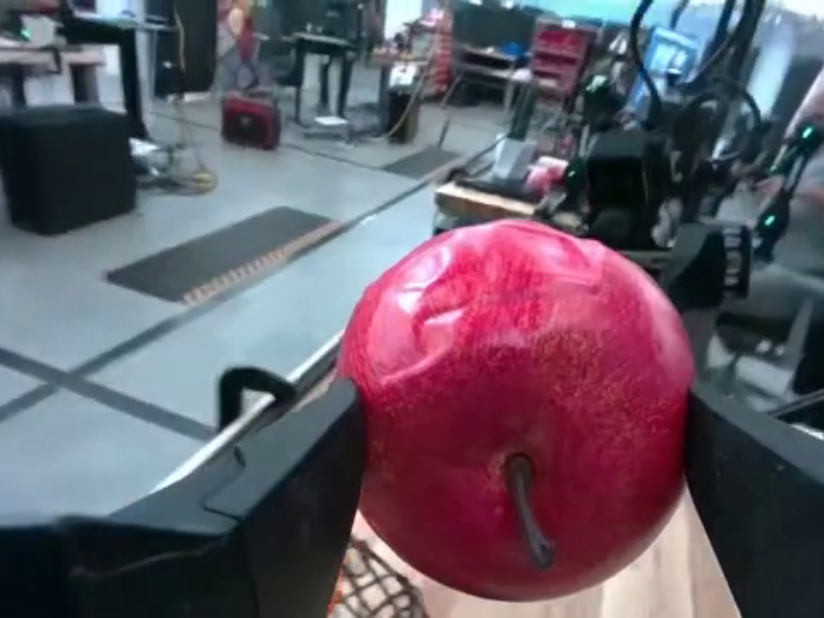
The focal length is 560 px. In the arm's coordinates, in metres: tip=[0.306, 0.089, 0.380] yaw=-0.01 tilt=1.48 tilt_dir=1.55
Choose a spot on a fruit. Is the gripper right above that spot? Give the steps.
Fruit: at (519, 409)
Going straight down, the gripper lands at: (534, 410)
Error right in the image ≈ -0.005 m
Error up in the image ≈ -0.011 m
Image right, in the arm's axes = (cos(yaw), sin(yaw)) = (cos(-0.01), sin(-0.01)) = (1.000, -0.010)
Image up, in the arm's axes = (-sin(yaw), cos(yaw)) = (0.010, 1.000)
Move = error right × image right + error up × image up = -0.005 × (1.000, -0.010) + (-0.011) × (0.010, 1.000) = (-0.005, -0.011) m
Target = tip + move = (0.306, 0.089) + (-0.005, -0.011) = (0.301, 0.078) m
Distance to move = √((-0.005)² + (-0.011)²) = 0.012 m
Lined up (within 0.02 m)? 0.012 < 0.02, so yes
